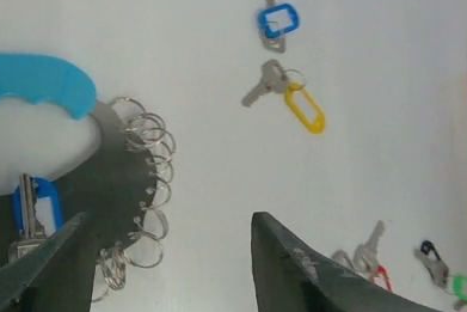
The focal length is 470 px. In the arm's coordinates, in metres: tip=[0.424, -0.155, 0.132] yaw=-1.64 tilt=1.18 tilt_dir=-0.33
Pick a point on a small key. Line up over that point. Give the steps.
Small key: at (274, 81)
Going straight down, the gripper lands at: (54, 241)
Offset right in the image ≈ 0.162 m
Offset up in the image ≈ 0.123 m
Image right, in the arm's axes = (cos(yaw), sin(yaw)) = (cos(-1.64), sin(-1.64)) = (-0.069, -0.998)
Image up, in the arm's axes = (-sin(yaw), cos(yaw)) = (0.998, -0.069)
Move = offset right × image right + offset up × image up = 0.162 × (-0.069, -0.998) + 0.123 × (0.998, -0.069) = (0.112, -0.170) m
Target = tip + move = (0.424, -0.155) + (0.112, -0.170) = (0.536, -0.325) m
Length of the move = √(0.112² + (-0.170)²) = 0.204 m
Already lined up (within 0.02 m)? 0.204 ≥ 0.02, so no
